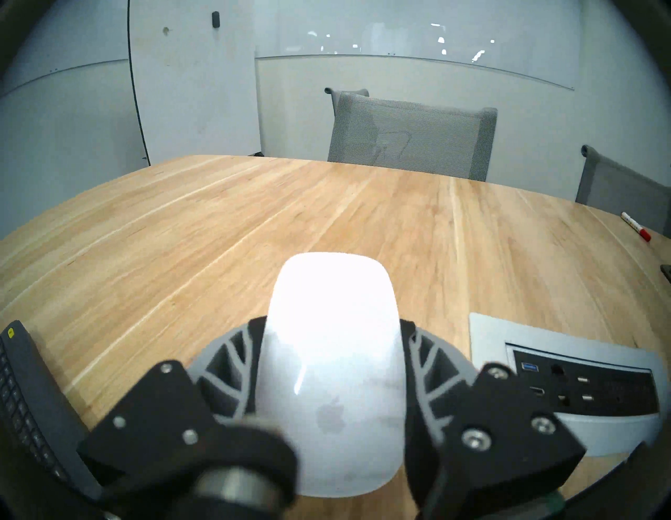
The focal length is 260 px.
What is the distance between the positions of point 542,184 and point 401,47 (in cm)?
162.3

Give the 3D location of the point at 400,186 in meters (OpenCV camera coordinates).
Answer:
(0.146, -0.145, 0.532)

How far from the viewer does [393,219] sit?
39.0 centimetres

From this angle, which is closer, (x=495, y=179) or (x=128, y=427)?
(x=128, y=427)

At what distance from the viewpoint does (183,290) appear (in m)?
0.24

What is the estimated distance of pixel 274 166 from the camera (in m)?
0.62

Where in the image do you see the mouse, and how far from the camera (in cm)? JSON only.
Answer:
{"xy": [332, 345], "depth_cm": 9.7}

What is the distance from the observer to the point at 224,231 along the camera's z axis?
13.40 inches

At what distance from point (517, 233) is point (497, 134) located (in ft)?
6.75

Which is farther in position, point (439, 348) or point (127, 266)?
point (127, 266)

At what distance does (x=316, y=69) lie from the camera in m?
2.12

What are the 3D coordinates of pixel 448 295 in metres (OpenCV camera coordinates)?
(0.117, 0.041, 0.249)

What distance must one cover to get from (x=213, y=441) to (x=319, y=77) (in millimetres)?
2675

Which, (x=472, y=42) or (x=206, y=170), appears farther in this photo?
(x=472, y=42)

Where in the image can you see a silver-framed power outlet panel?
(581, 384)

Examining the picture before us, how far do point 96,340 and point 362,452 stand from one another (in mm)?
233

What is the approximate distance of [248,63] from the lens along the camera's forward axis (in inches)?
80.97

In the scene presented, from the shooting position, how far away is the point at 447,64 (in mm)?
1755

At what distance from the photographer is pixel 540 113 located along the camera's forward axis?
65.19 inches
